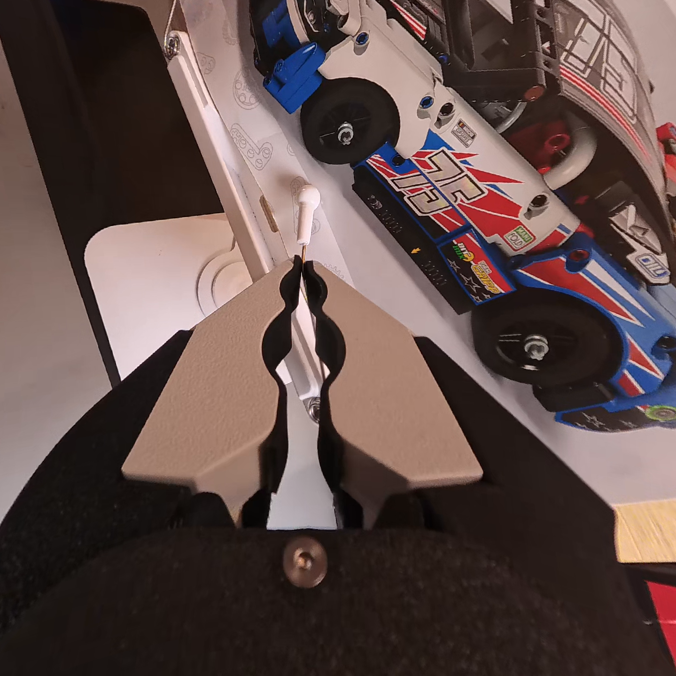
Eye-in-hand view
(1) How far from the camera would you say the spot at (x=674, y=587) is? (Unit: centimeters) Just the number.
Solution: 15
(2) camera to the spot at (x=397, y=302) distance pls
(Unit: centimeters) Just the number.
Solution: 14
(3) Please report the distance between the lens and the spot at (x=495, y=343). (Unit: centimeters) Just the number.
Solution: 13
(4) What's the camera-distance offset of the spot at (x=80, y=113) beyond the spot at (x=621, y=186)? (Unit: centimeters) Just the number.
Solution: 19
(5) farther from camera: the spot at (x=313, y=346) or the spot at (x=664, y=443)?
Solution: spot at (x=313, y=346)
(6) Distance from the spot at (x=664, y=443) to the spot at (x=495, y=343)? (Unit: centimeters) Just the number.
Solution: 5
